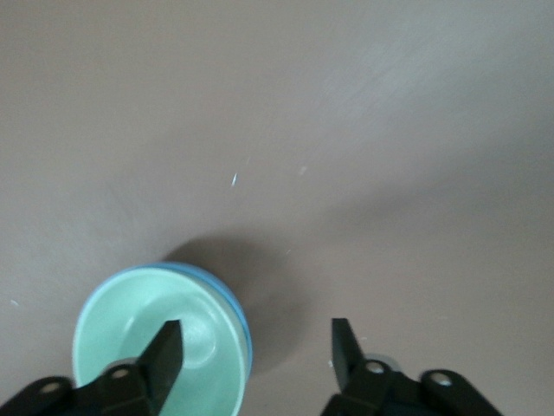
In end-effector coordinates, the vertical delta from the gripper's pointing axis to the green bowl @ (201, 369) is 8.7 cm down.
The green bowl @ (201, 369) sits 27.9 cm from the camera.
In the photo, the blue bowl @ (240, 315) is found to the left of the gripper.
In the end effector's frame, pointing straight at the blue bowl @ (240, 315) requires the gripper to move down.
